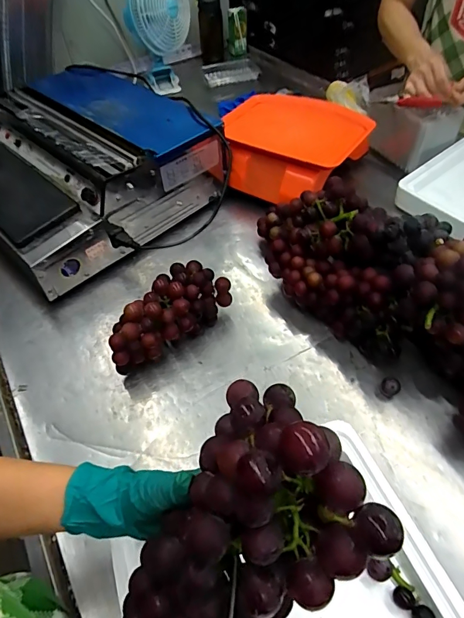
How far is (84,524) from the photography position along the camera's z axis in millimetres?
334

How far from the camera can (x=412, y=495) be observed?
49.8cm

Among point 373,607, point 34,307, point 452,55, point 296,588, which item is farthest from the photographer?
point 452,55

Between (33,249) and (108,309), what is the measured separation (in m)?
0.163

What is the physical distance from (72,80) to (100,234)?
1.892 ft

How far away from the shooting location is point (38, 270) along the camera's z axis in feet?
2.211

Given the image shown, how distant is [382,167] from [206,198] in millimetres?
441

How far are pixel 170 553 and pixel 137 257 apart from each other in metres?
0.629

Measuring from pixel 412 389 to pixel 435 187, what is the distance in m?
0.522

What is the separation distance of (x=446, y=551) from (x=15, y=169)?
1.000 m

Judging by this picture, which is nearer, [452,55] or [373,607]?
[373,607]

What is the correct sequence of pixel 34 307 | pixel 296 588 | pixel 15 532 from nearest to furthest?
pixel 296 588, pixel 15 532, pixel 34 307

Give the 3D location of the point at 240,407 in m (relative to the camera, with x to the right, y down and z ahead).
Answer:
(0.006, 0.069, 0.279)

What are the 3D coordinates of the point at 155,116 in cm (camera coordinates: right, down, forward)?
(-15.8, -39.8, 82.9)

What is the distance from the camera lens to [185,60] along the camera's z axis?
1.555m

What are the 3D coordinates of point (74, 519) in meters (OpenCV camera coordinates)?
(-0.130, 0.173, 0.331)

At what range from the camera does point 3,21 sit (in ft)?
3.244

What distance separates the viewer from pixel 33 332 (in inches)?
27.89

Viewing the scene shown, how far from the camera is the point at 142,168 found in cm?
71.8

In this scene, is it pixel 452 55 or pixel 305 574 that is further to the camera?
pixel 452 55

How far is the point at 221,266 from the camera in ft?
2.593

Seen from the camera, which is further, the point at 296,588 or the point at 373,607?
the point at 373,607

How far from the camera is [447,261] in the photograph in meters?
0.497
